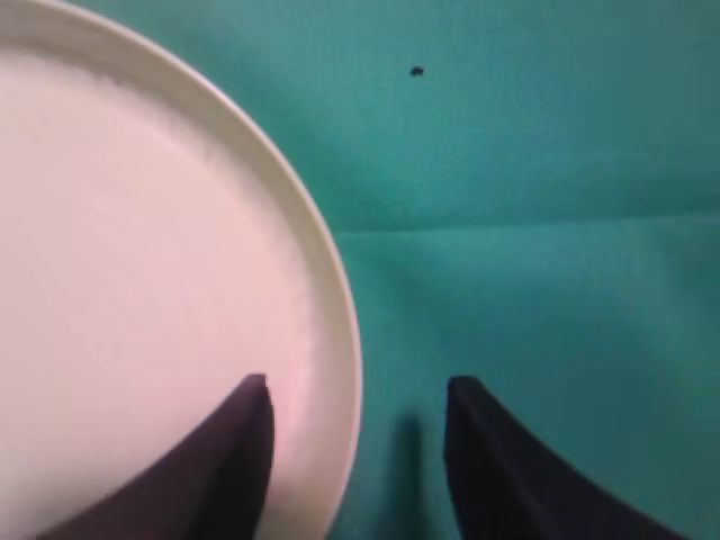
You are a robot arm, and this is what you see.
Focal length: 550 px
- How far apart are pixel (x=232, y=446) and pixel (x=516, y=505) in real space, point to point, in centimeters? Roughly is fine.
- 4 cm
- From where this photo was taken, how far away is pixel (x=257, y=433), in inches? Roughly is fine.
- 4 in
